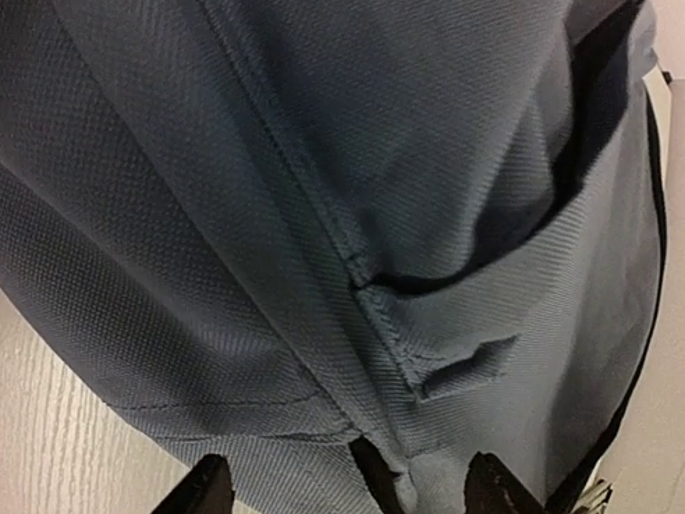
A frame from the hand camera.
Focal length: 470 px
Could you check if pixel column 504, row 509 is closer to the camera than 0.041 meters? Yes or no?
no

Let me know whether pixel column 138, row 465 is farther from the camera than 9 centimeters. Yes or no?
yes

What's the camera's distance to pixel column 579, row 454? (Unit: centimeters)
24.6 centimeters

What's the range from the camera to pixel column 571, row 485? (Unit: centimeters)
24.3 centimeters

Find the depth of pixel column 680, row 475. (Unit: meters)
0.591 meters

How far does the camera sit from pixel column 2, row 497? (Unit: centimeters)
14.7 centimeters

